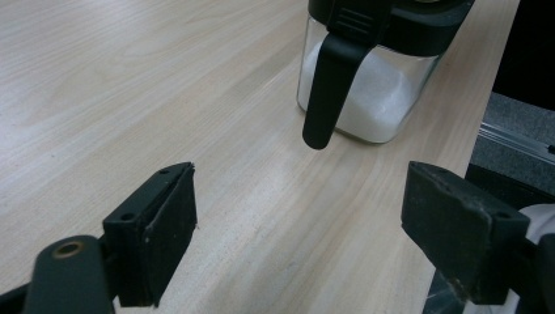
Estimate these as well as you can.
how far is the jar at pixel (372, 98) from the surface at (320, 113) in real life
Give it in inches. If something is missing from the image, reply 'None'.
Roughly 1.5 inches in a straight line.
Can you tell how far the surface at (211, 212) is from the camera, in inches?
5.9 inches.
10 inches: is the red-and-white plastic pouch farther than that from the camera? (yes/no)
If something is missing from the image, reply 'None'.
None
